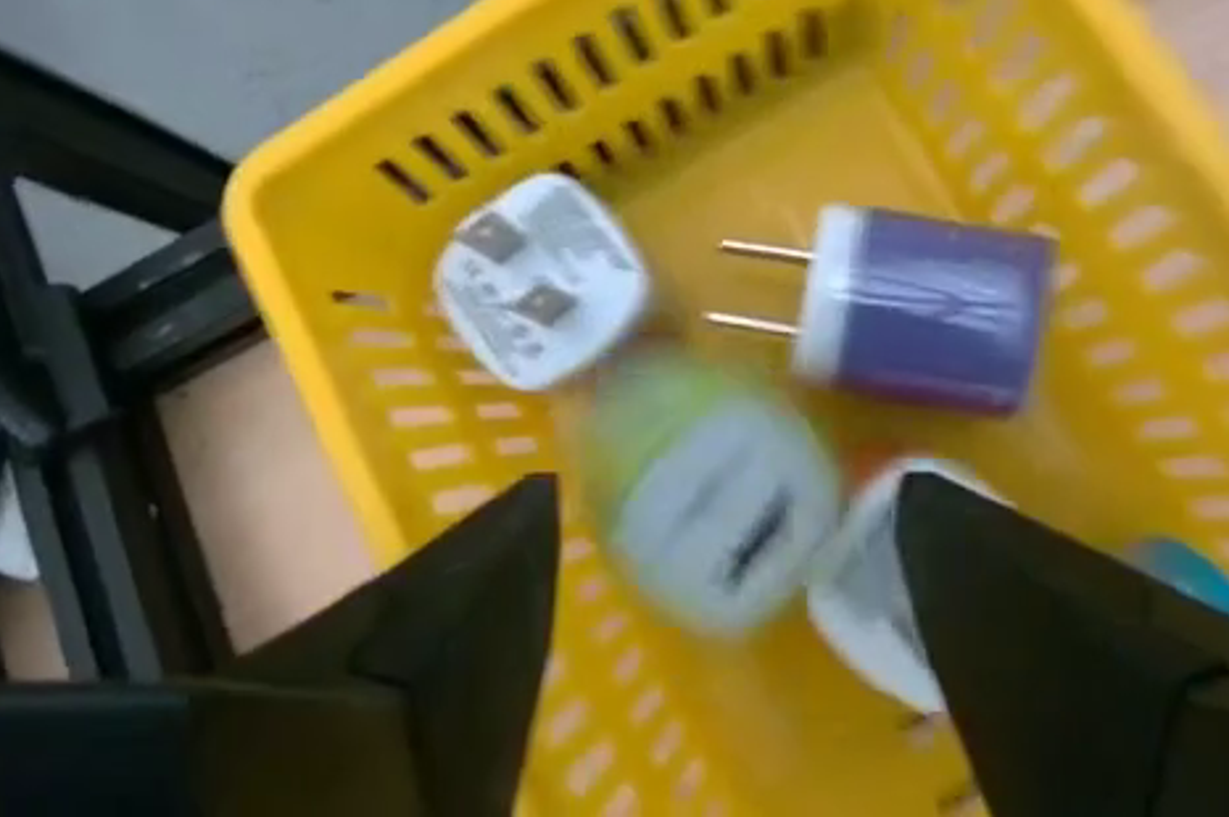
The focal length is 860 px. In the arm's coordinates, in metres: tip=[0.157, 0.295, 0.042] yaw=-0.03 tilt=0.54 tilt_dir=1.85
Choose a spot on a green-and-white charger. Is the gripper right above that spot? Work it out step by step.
Green-and-white charger: at (713, 502)
Where the gripper would land: (725, 501)
Offset right in the image ≈ -0.002 m
Offset up in the image ≈ 0.000 m
Image right, in the arm's axes = (cos(yaw), sin(yaw)) = (cos(-0.03), sin(-0.03)) = (1.000, -0.030)
Image up, in the arm's axes = (-sin(yaw), cos(yaw)) = (0.030, 1.000)
Move = offset right × image right + offset up × image up = -0.002 × (1.000, -0.030) + 0.000 × (0.030, 1.000) = (-0.002, 0.000) m
Target = tip + move = (0.157, 0.295) + (-0.002, 0.000) = (0.155, 0.295) m
Length of the move = √((-0.002)² + 0.000²) = 0.002 m
Lined up (within 0.02 m)? 0.002 < 0.02, so yes
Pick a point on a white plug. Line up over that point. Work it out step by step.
White plug: at (541, 285)
Where the gripper would land: (725, 501)
Offset right in the image ≈ -0.026 m
Offset up in the image ≈ 0.030 m
Image right, in the arm's axes = (cos(yaw), sin(yaw)) = (cos(-0.03), sin(-0.03)) = (1.000, -0.030)
Image up, in the arm's axes = (-sin(yaw), cos(yaw)) = (0.030, 1.000)
Move = offset right × image right + offset up × image up = -0.026 × (1.000, -0.030) + 0.030 × (0.030, 1.000) = (-0.025, 0.031) m
Target = tip + move = (0.157, 0.295) + (-0.025, 0.031) = (0.132, 0.326) m
Length of the move = √((-0.025)² + 0.031²) = 0.040 m
Lined up before the move (within 0.02 m)? 0.040 ≥ 0.02, so no
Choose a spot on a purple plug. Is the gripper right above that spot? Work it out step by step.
Purple plug: at (929, 307)
Where the gripper would land: (725, 501)
Offset right in the image ≈ 0.027 m
Offset up in the image ≈ 0.026 m
Image right, in the arm's axes = (cos(yaw), sin(yaw)) = (cos(-0.03), sin(-0.03)) = (1.000, -0.030)
Image up, in the arm's axes = (-sin(yaw), cos(yaw)) = (0.030, 1.000)
Move = offset right × image right + offset up × image up = 0.027 × (1.000, -0.030) + 0.026 × (0.030, 1.000) = (0.028, 0.025) m
Target = tip + move = (0.157, 0.295) + (0.028, 0.025) = (0.185, 0.320) m
Length of the move = √(0.028² + 0.025²) = 0.038 m
Lined up (within 0.02 m)? 0.038 ≥ 0.02, so no
